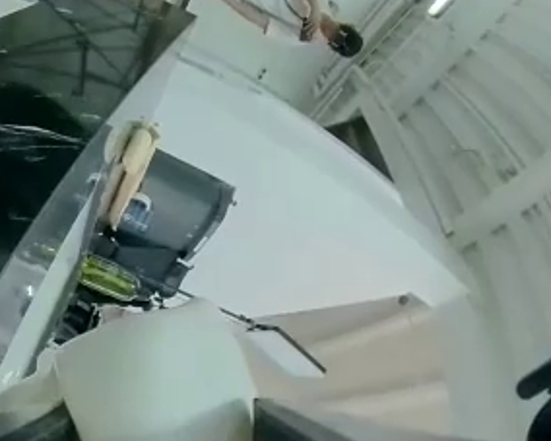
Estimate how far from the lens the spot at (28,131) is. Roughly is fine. 5 in
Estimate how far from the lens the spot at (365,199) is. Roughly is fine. 49 in
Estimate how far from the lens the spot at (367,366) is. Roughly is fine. 218 in
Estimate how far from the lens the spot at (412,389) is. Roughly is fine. 185 in
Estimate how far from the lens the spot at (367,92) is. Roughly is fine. 140 in
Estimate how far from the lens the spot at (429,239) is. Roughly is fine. 62 in
